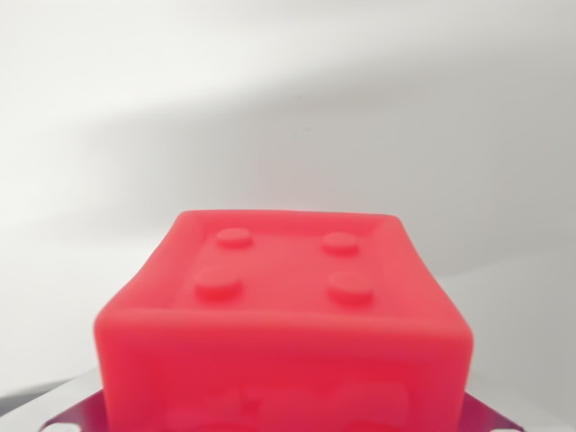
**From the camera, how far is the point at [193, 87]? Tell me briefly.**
That's 0.155m.

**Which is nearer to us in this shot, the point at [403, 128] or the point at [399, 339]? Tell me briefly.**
That's the point at [399, 339].

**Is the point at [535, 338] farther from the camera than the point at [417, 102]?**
Yes

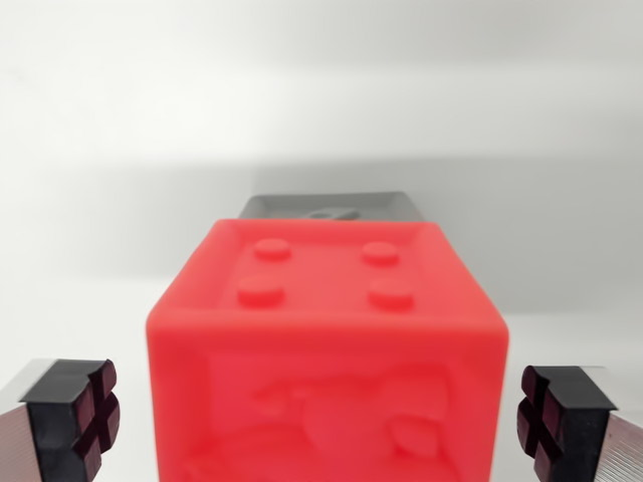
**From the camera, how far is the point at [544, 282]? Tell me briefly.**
That's 0.185m.

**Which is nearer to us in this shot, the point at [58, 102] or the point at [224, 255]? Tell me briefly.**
That's the point at [224, 255].

